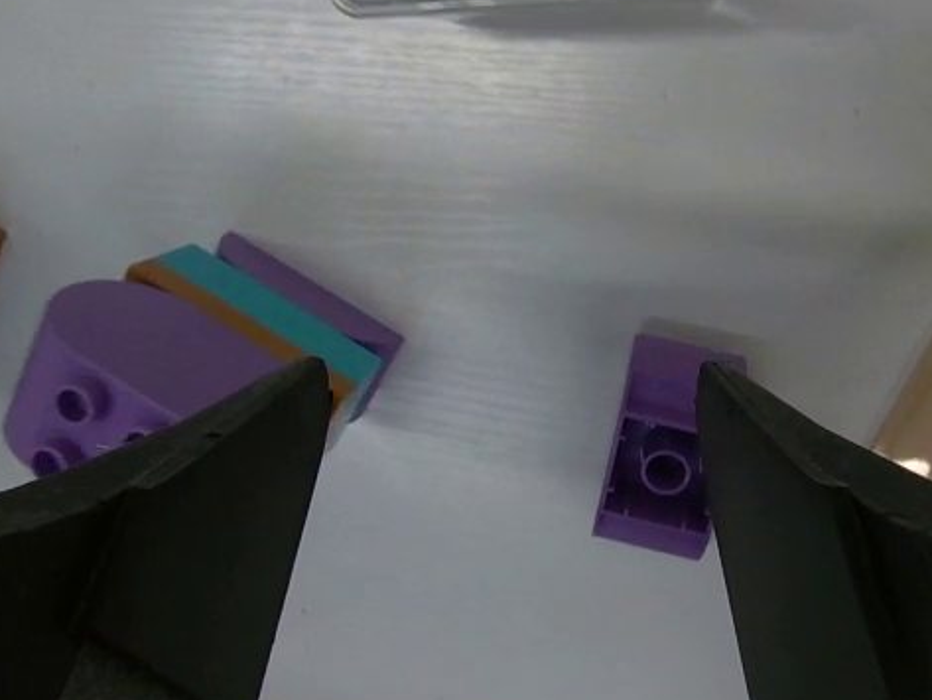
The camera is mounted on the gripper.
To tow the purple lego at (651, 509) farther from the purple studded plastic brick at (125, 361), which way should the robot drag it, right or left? right
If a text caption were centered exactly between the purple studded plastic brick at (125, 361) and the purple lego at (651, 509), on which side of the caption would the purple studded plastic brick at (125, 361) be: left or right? left
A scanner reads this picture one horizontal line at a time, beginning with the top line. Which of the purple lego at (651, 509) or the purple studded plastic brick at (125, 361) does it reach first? the purple studded plastic brick
